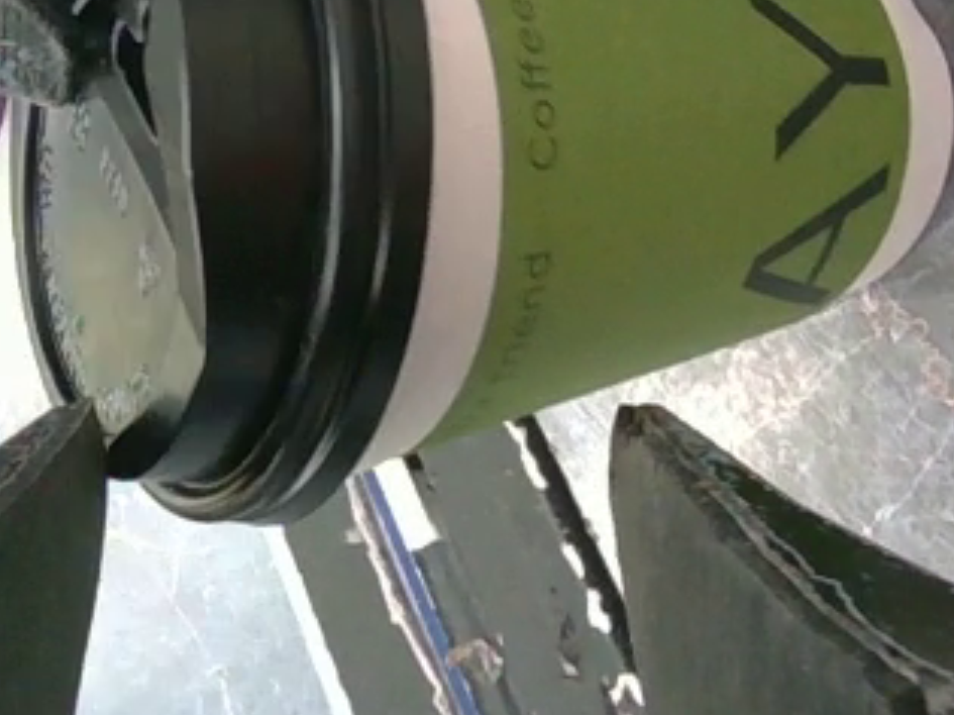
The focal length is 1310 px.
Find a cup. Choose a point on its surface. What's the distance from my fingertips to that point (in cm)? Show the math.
Where the fingertips would meet: at (355, 431), depth ≈ 15.0 cm
Cup: at (504, 134), depth ≈ 13.5 cm
Forward = object depth − fingertip depth = 13.5 − 15.0 = -1.5 cm
Right of the fingertips ≈ 1.5 cm
Down from the fingertips ≈ -3.2 cm
Straight-line distance = √(forward² + right² + down²) = √((-1.5)² + 1.5² + (-3.2)²) = 3.8 cm
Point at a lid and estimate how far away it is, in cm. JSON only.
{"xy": [219, 195], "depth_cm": 12.4}
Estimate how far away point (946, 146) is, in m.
0.192
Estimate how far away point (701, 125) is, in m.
0.155
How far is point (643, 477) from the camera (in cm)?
12.9
